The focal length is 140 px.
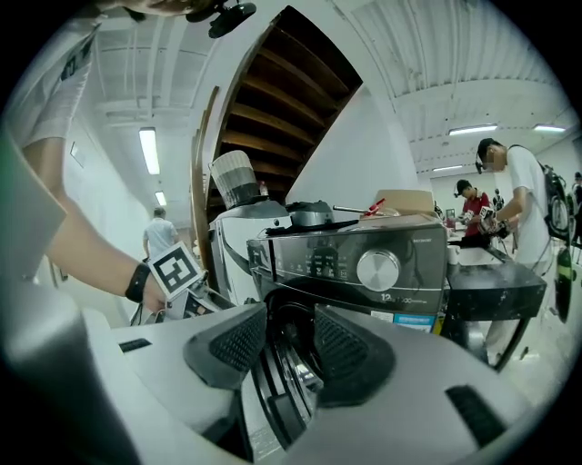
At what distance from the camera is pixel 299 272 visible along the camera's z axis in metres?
0.331

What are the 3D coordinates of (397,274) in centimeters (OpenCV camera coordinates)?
(15.7, 5.8, 16.8)

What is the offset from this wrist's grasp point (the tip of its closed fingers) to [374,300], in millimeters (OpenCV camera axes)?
(152, 60, 98)

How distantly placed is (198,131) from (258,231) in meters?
1.659

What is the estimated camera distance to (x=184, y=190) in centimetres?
309.4

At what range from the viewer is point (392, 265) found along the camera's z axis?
173 mm

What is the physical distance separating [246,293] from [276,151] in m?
1.542

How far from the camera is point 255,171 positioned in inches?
61.25

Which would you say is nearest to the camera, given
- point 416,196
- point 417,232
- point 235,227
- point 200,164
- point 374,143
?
point 417,232

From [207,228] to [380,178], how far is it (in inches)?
84.29

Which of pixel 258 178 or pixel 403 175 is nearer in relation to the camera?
pixel 403 175

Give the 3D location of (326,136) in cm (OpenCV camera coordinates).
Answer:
(47.2, -132.5, 157.4)

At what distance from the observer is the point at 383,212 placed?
0.901 metres

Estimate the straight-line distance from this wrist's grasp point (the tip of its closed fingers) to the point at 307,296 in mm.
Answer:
240

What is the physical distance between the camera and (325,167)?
171.9cm

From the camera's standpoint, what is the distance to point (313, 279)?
11.84 inches

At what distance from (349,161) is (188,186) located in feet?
12.266

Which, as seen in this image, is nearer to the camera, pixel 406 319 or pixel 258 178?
pixel 406 319

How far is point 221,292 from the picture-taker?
1121 millimetres

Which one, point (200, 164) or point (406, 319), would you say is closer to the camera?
point (406, 319)

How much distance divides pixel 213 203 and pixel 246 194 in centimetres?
87.4

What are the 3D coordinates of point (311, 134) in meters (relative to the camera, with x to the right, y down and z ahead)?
(0.281, -1.366, 1.604)

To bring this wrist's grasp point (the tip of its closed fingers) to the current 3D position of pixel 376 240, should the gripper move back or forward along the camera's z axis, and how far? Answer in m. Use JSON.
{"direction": "forward", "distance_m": 0.092}

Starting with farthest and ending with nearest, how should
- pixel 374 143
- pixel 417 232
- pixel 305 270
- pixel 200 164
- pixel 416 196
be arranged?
1. pixel 200 164
2. pixel 374 143
3. pixel 416 196
4. pixel 305 270
5. pixel 417 232

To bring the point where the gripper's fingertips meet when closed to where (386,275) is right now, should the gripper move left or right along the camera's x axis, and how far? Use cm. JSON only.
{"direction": "right", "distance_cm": 15.1}

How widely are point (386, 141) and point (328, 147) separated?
71.6cm

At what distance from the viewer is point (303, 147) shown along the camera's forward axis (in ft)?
5.569
